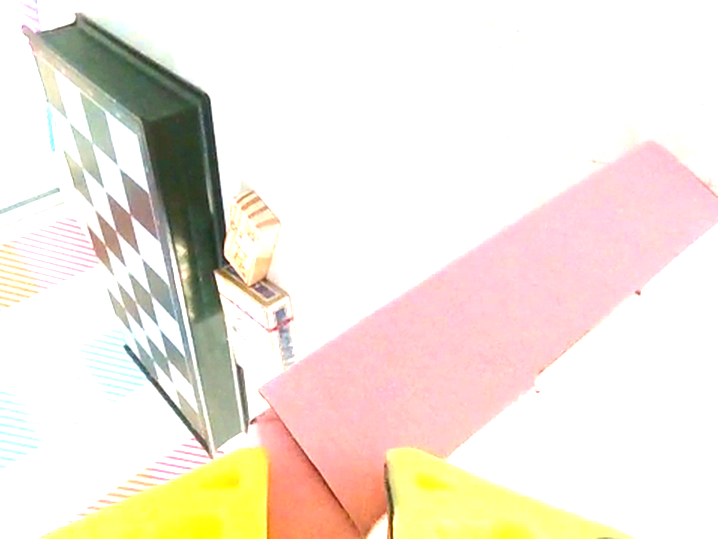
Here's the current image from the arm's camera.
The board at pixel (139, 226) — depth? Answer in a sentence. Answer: It's 0.402 m away.
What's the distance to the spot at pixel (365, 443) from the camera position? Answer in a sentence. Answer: It's roughly 0.098 m from the lens.
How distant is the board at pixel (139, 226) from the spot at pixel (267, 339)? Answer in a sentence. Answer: It comes to 0.122 m.
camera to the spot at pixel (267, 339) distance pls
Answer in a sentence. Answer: It's roughly 0.378 m from the lens.
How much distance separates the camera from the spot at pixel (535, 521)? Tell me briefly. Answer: About 0.070 m from the camera.
